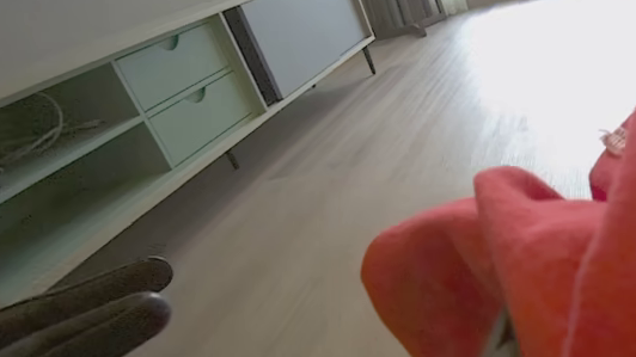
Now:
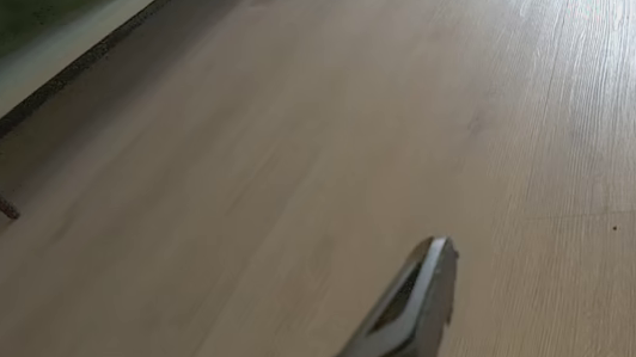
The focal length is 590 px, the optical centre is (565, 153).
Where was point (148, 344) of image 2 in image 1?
out of view
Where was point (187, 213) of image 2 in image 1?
out of view
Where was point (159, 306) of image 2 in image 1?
out of view
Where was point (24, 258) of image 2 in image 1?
out of view
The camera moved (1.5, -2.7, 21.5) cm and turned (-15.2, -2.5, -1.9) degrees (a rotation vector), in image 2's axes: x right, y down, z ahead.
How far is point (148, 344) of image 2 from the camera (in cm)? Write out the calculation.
In image 1: out of view, so can't triangulate
Estimated depth ≈ 69.5 cm
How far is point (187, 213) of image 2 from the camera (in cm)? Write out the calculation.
In image 1: out of view, so can't triangulate
Estimated depth ≈ 89.3 cm
